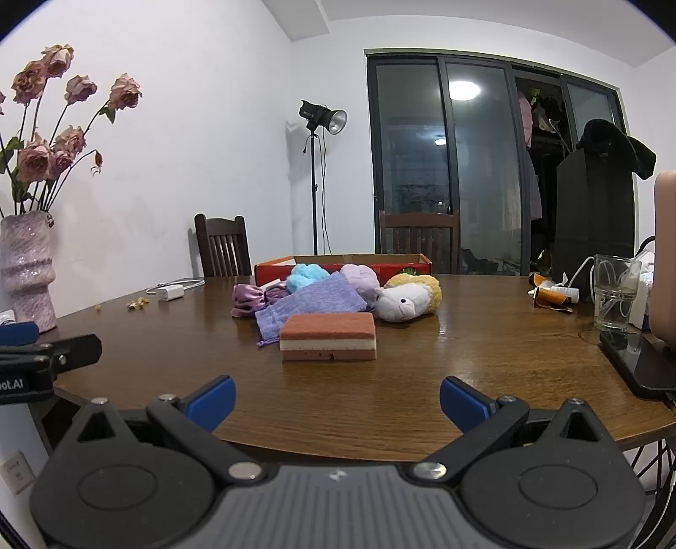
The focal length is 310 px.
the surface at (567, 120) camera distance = 190 cm.
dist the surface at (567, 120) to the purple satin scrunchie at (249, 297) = 311 cm.
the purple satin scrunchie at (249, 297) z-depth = 47 cm.
